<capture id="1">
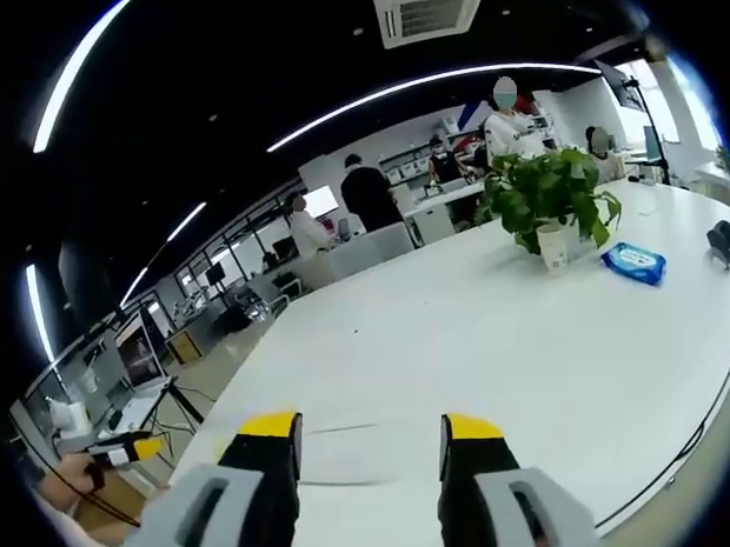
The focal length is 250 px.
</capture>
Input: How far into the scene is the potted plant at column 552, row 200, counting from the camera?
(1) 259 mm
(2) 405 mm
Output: 2
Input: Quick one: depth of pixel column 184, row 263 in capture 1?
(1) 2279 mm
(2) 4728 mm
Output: 2
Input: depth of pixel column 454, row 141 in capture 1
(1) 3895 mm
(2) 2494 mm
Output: 1
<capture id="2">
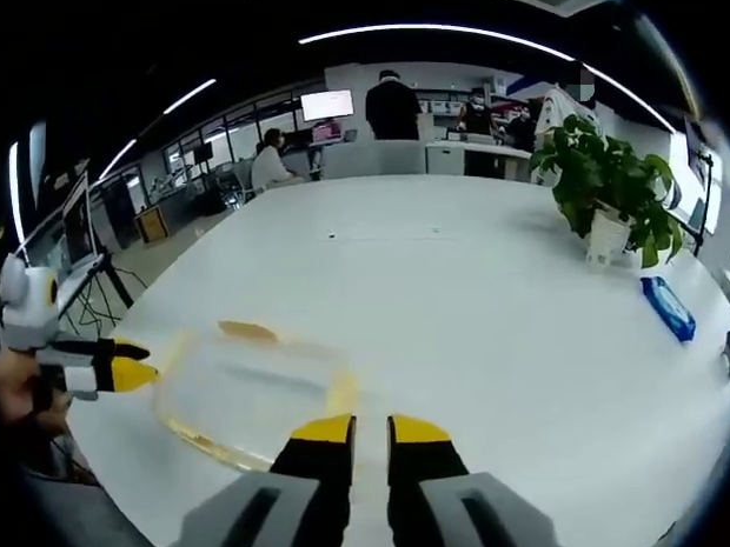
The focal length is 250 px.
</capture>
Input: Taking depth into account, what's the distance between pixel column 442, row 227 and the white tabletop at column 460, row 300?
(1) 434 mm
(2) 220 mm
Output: 2
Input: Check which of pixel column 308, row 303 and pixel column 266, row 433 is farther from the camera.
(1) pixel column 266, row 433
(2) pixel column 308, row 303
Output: 2
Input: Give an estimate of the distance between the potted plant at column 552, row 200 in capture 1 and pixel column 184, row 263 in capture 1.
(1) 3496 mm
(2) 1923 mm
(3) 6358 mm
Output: 3
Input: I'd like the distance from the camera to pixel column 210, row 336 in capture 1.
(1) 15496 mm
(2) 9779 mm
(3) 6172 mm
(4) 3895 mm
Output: 4
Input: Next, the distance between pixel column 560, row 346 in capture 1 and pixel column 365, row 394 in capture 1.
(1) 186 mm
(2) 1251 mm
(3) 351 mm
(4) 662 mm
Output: 3
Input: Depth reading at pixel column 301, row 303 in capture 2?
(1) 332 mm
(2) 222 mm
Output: 1
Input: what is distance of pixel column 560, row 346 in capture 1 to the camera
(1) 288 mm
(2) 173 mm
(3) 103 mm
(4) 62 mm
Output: 1
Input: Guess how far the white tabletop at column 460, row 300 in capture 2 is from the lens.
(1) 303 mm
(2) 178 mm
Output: 1
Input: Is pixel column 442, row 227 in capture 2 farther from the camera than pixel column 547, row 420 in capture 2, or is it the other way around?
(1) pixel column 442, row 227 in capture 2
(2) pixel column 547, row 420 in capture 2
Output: 1
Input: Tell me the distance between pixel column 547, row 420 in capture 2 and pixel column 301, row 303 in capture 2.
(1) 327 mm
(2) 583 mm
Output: 1
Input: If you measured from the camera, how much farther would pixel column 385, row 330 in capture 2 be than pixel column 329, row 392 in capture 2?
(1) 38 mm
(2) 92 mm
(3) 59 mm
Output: 3
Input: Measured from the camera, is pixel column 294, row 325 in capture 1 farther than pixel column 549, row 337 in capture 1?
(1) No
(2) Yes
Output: 2
